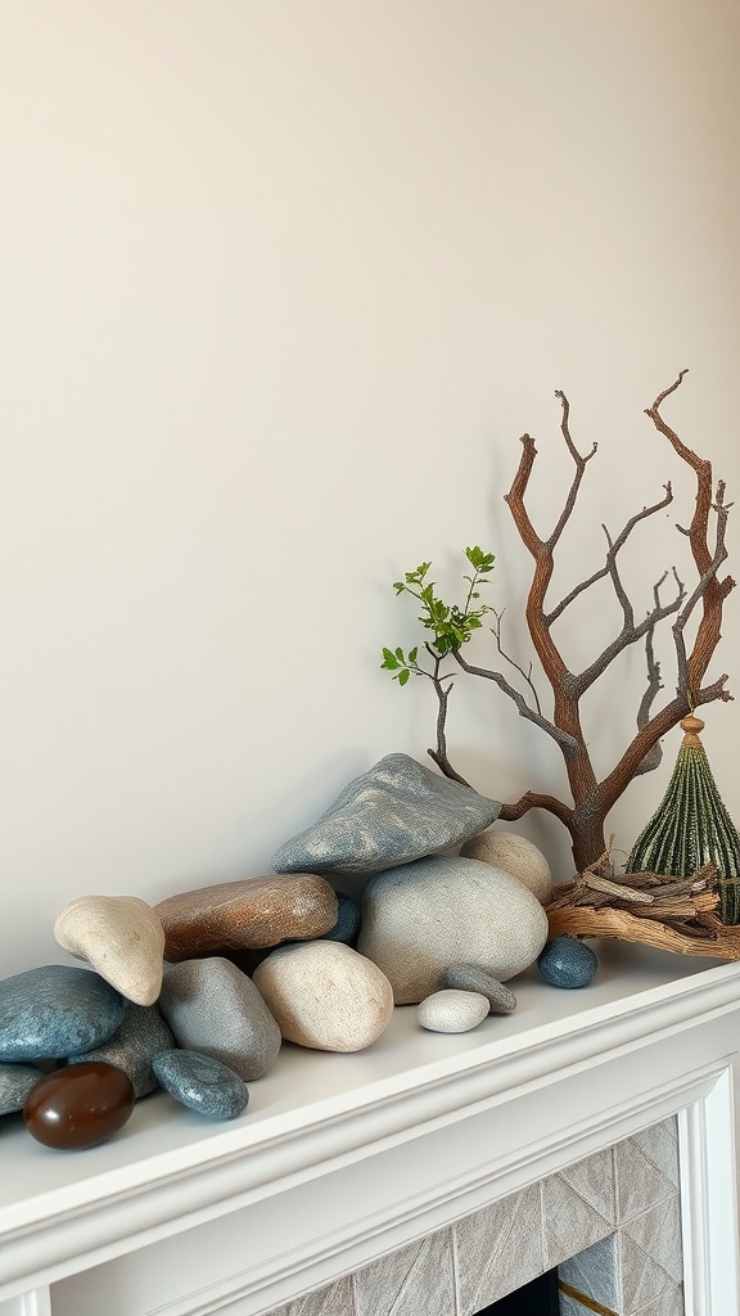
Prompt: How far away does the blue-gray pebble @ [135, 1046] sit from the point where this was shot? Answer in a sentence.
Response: That's 1.27 m.

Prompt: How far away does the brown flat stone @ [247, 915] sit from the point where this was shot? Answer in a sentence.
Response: That's 1.39 m.

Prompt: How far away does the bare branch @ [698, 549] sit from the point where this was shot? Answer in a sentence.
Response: That's 1.82 m.

